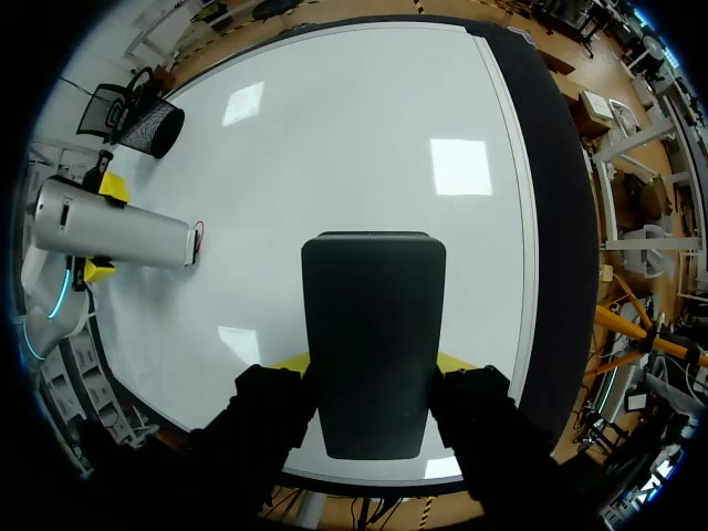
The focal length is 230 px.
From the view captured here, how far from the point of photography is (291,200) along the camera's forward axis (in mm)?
191

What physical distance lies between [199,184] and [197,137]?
0.073 meters

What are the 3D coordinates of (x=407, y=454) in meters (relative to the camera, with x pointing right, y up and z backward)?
(0.020, -0.097, -0.090)

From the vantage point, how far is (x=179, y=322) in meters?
0.217

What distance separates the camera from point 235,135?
0.195 metres

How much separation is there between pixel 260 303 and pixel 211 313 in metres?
0.072

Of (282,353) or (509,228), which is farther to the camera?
(282,353)

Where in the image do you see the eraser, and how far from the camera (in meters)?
[375,321], 0.080 meters

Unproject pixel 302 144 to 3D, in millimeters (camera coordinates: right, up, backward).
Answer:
(-60, 112, -188)

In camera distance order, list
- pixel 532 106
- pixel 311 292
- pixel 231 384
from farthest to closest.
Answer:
1. pixel 231 384
2. pixel 532 106
3. pixel 311 292

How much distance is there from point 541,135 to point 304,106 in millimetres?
244

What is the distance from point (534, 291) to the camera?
171mm

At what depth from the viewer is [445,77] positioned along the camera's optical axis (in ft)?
0.555

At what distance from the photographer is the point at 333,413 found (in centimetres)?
8.7

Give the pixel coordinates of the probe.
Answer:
(112,235)

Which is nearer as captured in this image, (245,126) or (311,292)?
(311,292)

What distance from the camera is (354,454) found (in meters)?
0.090

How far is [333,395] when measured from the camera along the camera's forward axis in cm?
8.6

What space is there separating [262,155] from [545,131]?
11.60 inches
